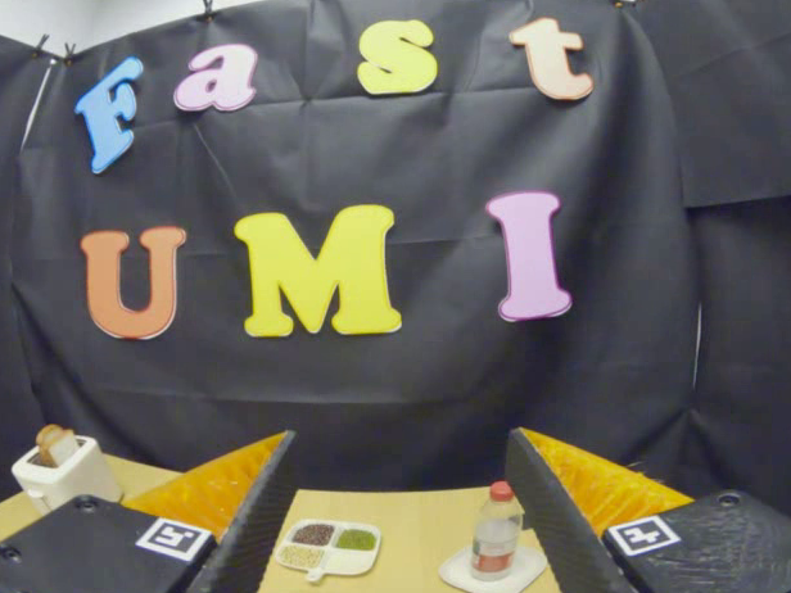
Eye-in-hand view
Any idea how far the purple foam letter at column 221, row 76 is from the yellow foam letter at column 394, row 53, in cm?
44.4 cm

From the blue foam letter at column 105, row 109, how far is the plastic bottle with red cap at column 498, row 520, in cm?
133.1 cm

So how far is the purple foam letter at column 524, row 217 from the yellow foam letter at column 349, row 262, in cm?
38.9 cm

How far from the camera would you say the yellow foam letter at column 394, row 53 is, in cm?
90.2 cm

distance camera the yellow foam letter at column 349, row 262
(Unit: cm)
86.0 cm

